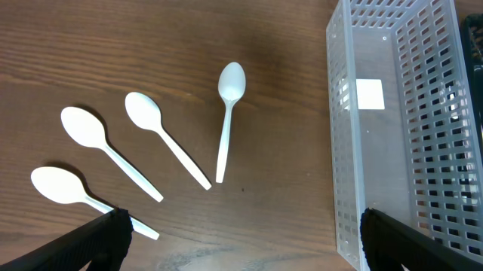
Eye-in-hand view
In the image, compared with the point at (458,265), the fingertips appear higher.
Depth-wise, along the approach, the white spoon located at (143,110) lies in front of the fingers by 23.6 cm.
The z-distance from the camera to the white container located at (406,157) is 33.3 cm.
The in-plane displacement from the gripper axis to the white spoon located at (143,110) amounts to 13.2 cm to the left and 4.0 cm down.
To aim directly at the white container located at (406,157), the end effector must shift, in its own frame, down.
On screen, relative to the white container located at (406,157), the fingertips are lower.
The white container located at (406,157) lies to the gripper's right.
